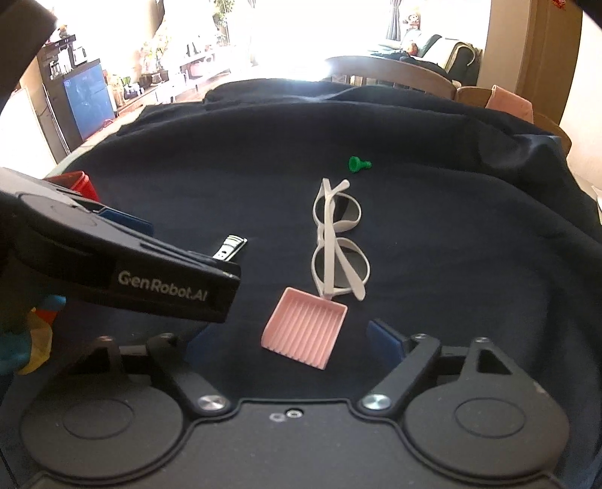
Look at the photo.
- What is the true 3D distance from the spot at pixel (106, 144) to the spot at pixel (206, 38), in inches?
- About 155 inches, straight-line.
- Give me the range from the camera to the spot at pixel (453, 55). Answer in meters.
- Roughly 1.24 meters from the viewpoint.
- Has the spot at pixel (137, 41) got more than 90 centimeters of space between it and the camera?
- Yes.
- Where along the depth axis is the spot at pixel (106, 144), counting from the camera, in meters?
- Maybe 0.31 meters.
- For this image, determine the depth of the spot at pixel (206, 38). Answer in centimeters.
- I'd say 284 centimeters.
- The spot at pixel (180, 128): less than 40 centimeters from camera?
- Yes.
